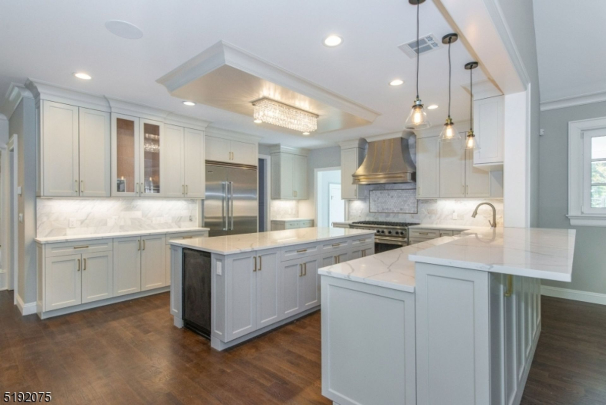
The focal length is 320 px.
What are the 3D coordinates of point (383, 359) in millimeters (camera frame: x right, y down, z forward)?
(423, 822, 1658)

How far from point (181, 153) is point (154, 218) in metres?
1.03

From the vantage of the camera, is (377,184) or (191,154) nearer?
(191,154)

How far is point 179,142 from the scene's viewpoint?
15.2ft

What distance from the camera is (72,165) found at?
3660 millimetres

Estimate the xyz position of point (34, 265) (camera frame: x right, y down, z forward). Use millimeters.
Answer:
(-3054, 717, 3588)

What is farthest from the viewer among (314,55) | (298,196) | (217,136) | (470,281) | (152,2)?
(298,196)

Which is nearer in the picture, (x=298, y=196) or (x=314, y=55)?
(x=314, y=55)

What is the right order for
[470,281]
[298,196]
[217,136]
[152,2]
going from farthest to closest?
[298,196]
[217,136]
[152,2]
[470,281]

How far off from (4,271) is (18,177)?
167 centimetres

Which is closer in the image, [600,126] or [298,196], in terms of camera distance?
[600,126]

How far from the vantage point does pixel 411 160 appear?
5.50 meters

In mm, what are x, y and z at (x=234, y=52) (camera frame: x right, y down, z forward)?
(-549, -1200, 2537)

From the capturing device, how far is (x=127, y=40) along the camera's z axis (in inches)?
95.8

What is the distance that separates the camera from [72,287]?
11.7ft

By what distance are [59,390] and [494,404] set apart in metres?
2.61

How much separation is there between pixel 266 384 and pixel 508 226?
2536 mm

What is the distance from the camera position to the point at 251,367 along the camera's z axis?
2.39 metres

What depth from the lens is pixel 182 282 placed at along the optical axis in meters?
3.12

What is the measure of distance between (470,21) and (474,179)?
11.5 ft

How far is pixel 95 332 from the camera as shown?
305cm

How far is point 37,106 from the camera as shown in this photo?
349cm

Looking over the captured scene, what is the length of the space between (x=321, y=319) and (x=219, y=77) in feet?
7.11
